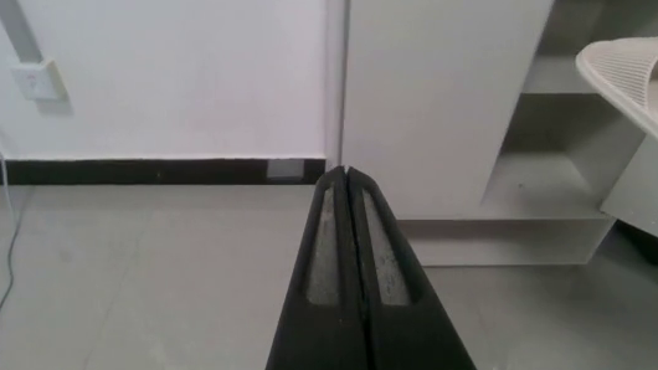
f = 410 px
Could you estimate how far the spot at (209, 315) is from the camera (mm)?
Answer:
569
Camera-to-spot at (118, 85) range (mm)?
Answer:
648
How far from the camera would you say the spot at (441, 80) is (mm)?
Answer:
444
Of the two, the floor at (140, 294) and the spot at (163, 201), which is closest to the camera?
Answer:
floor at (140, 294)
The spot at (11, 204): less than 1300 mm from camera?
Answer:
yes
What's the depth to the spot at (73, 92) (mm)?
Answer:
650
